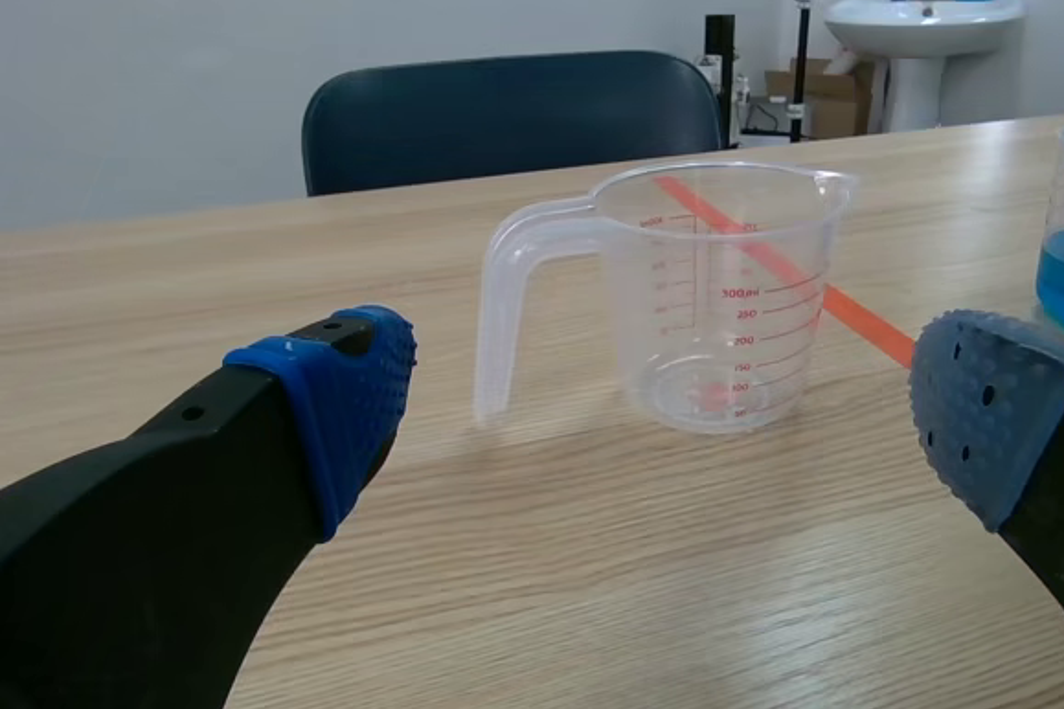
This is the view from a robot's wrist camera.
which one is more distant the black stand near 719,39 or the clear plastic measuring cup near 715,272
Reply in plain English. Of the black stand near 719,39 and the clear plastic measuring cup near 715,272, the one with the larger depth is the black stand.
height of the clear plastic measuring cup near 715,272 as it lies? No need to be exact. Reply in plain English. In this pose, the height of the clear plastic measuring cup near 715,272 is 8 cm.
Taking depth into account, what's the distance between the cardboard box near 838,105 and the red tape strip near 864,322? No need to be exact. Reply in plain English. From the cardboard box near 838,105 to the red tape strip near 864,322 it is 233 cm.
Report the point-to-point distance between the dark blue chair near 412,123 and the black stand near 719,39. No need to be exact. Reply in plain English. The dark blue chair near 412,123 and the black stand near 719,39 are 132 cm apart.
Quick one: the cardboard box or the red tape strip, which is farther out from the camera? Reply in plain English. Between the red tape strip and the cardboard box, the one lying at greater depth is the cardboard box.
